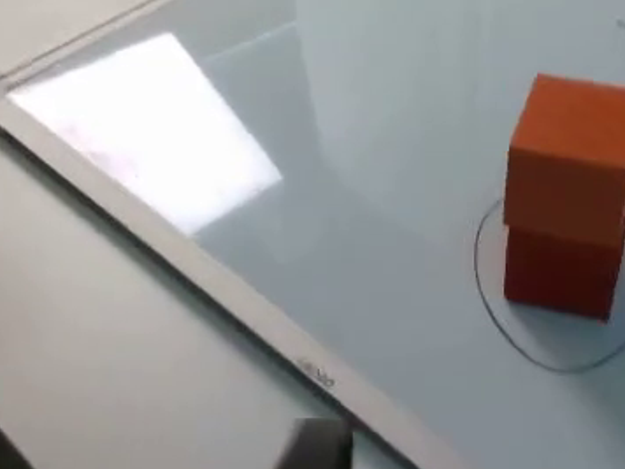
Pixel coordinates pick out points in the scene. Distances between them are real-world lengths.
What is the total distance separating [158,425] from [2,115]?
235mm

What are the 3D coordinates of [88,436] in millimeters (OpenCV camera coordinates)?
(-94, 85, 462)

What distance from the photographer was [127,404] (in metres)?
0.472

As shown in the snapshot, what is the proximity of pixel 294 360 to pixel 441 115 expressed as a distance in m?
0.185

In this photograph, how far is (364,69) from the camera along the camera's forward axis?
2.048ft

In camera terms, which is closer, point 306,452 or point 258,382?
point 306,452

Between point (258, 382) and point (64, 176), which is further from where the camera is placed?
point (64, 176)

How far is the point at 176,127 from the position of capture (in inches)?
23.50

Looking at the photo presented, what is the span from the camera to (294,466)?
0.103m

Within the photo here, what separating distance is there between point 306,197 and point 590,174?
17.7 cm

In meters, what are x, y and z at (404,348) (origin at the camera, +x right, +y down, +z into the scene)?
(0.041, 0.051, 0.478)

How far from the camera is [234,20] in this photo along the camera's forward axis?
66.7 cm

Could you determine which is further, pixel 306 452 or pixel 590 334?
pixel 590 334

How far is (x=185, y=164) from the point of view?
57.5 cm

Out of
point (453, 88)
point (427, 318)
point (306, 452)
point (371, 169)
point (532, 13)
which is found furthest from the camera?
point (532, 13)

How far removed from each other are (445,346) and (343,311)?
51 mm

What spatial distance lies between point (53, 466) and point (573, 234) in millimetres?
236

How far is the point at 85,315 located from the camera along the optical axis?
509mm

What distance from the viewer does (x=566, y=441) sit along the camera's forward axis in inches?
17.32

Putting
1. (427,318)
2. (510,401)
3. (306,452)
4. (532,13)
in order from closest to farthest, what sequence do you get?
1. (306,452)
2. (510,401)
3. (427,318)
4. (532,13)

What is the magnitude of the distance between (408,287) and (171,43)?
245 mm

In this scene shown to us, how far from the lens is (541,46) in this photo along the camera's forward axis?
0.630 m

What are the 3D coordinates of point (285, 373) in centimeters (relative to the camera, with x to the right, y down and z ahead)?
(-1.2, 6.2, 47.8)
